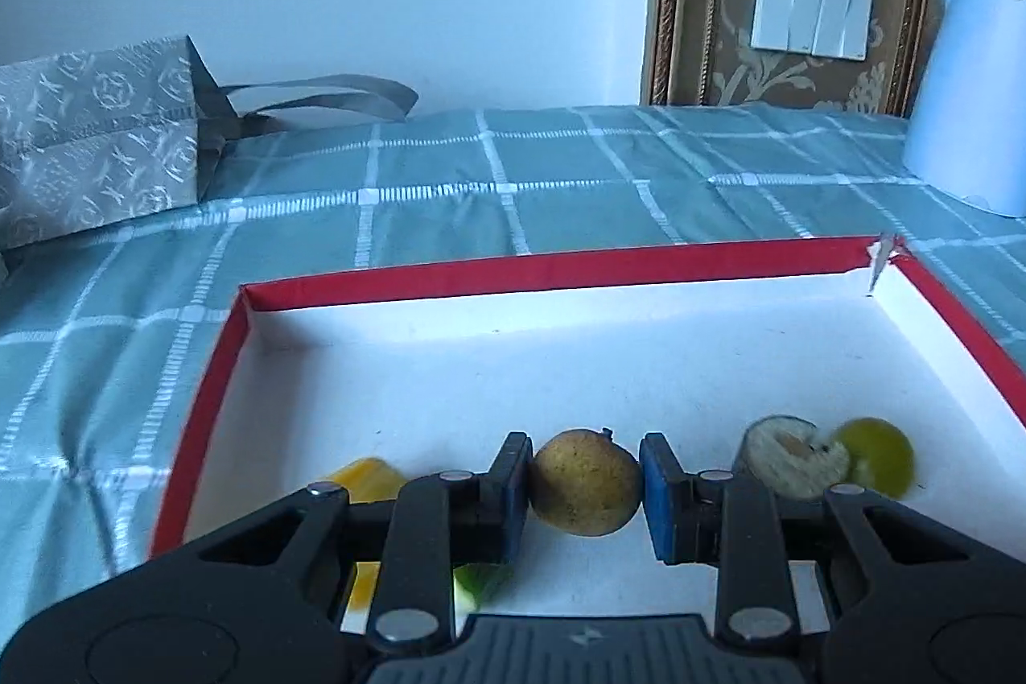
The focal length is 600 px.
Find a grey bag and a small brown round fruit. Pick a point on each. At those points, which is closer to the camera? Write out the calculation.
Grey bag: pixel (88, 139), depth ≈ 29.5 cm
Small brown round fruit: pixel (584, 484), depth ≈ 12.9 cm
Compare the depths: 12.9 < 29.5
Closer to the camera: small brown round fruit
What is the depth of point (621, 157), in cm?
45.4
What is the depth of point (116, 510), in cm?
16.4
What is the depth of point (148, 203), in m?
0.321
